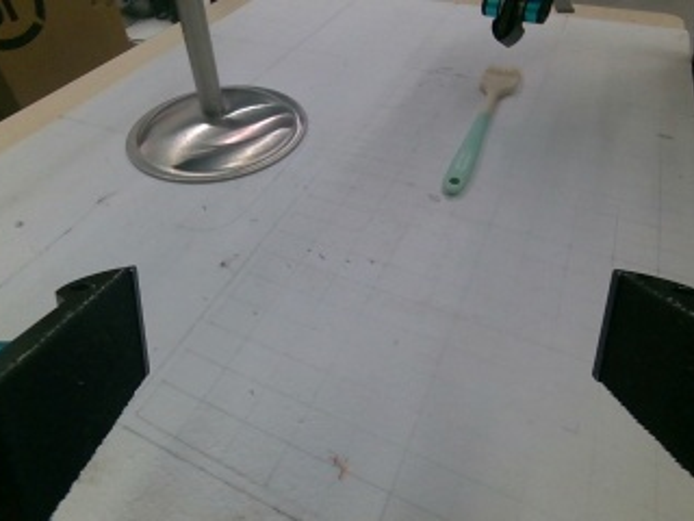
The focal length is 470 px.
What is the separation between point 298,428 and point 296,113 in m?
0.273

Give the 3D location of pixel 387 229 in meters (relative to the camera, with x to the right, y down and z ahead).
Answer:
(0.025, -0.020, 0.302)

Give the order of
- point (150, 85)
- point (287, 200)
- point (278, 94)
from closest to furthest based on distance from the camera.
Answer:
point (287, 200), point (278, 94), point (150, 85)

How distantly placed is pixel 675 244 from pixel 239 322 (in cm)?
26.1

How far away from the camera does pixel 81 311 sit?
0.072 metres

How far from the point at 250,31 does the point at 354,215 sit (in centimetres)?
34.7

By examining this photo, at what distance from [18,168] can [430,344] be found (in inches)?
13.44

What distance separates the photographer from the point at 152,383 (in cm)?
22.5

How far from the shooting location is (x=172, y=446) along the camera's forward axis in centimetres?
20.4

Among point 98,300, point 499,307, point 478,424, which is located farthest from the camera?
point 499,307

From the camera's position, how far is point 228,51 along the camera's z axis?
0.500m

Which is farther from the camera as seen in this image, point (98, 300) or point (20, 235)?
point (20, 235)

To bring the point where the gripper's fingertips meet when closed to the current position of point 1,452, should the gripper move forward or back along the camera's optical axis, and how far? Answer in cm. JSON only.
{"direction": "back", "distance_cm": 5.8}

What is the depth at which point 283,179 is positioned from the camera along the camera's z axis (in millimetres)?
340

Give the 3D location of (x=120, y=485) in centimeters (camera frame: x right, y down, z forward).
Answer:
(-9.5, 9.5, 19.2)

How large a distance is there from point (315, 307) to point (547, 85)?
0.320m

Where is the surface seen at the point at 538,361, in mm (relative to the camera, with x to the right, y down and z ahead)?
(93, 49, 234)

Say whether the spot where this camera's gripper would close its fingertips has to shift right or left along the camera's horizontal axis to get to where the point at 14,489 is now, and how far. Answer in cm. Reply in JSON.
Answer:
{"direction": "left", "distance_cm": 4.6}

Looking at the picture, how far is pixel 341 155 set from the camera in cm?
35.9

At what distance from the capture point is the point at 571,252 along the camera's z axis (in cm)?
28.6

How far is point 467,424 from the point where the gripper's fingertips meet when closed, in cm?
12.8

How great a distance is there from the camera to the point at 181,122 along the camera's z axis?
1.262ft

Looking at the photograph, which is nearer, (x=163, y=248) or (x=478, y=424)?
(x=478, y=424)

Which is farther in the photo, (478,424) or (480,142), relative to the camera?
(480,142)

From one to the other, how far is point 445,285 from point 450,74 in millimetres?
264

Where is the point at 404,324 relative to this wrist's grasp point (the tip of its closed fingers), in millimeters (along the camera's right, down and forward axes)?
(26, 26, 136)

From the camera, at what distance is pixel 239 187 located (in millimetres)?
334
